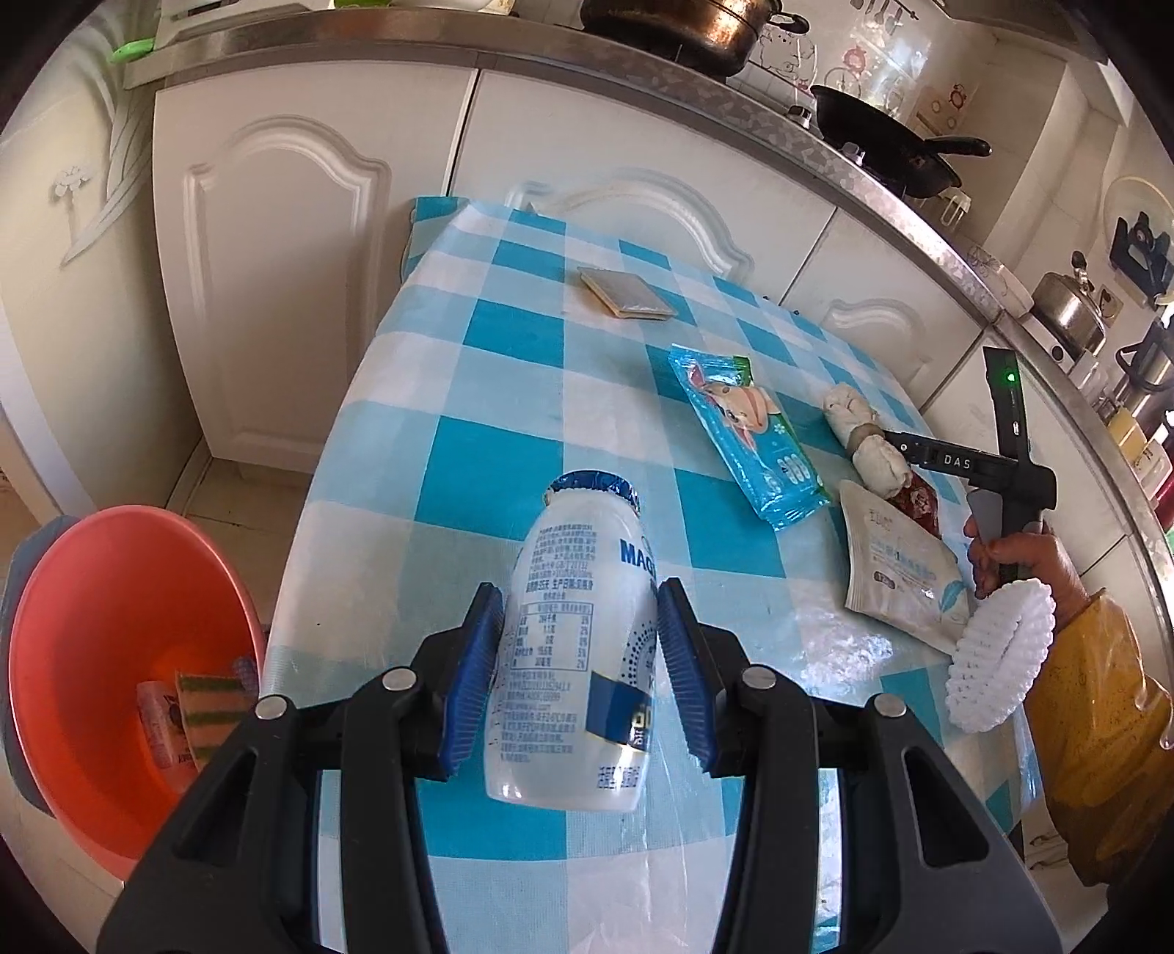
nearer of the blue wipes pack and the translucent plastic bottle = The translucent plastic bottle.
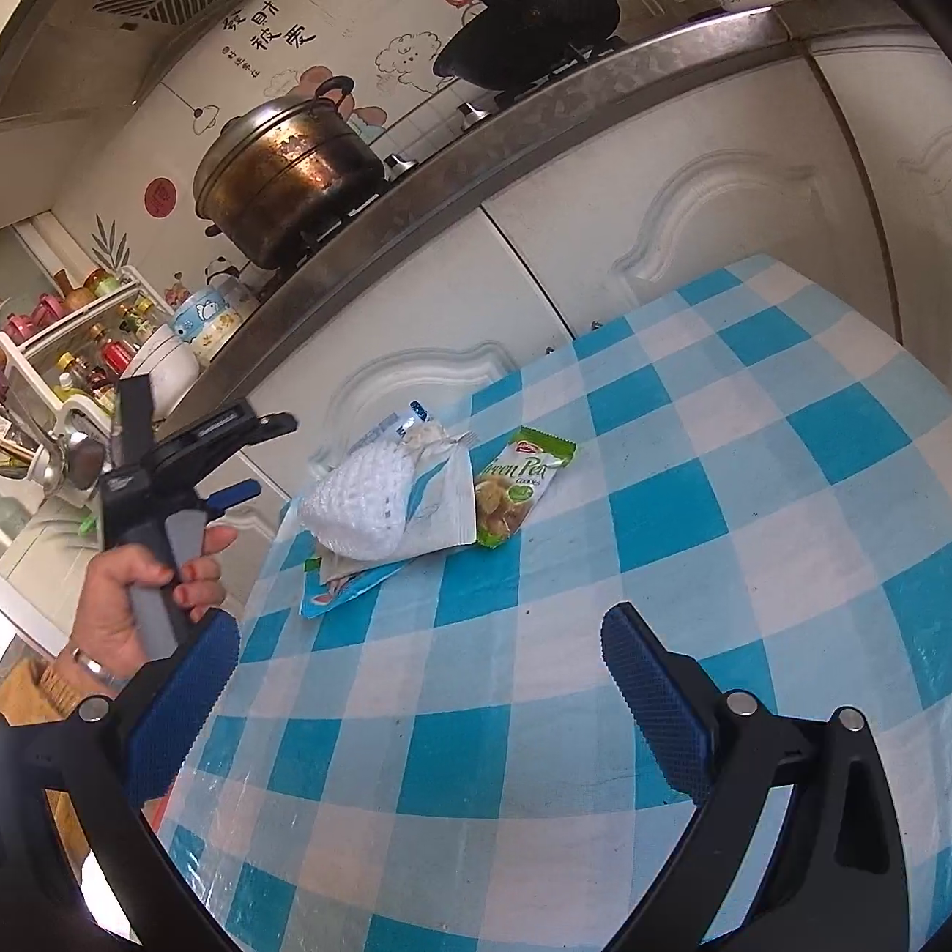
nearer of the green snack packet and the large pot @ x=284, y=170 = The green snack packet.
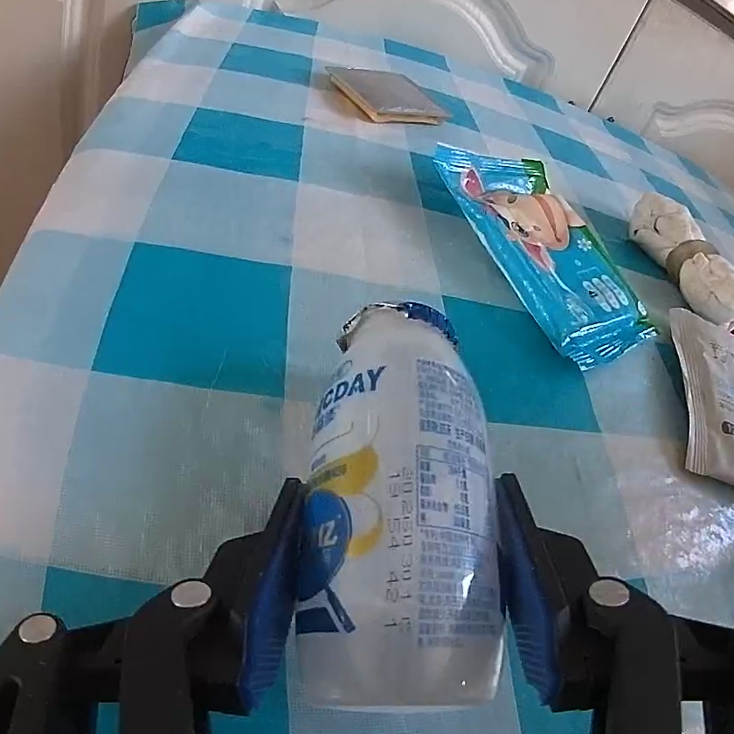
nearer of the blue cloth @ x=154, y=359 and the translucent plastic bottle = The translucent plastic bottle.
